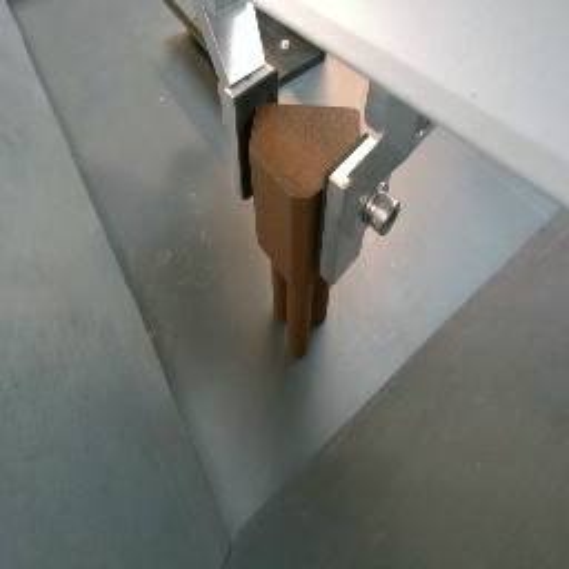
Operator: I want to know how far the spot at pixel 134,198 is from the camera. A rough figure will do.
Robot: 0.26 m
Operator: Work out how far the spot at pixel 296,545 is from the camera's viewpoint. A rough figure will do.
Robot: 0.13 m
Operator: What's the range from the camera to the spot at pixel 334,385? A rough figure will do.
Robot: 0.19 m
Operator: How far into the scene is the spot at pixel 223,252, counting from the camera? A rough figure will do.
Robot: 0.23 m
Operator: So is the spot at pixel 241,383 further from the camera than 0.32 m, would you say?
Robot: No
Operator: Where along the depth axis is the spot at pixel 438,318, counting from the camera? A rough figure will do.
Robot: 0.21 m
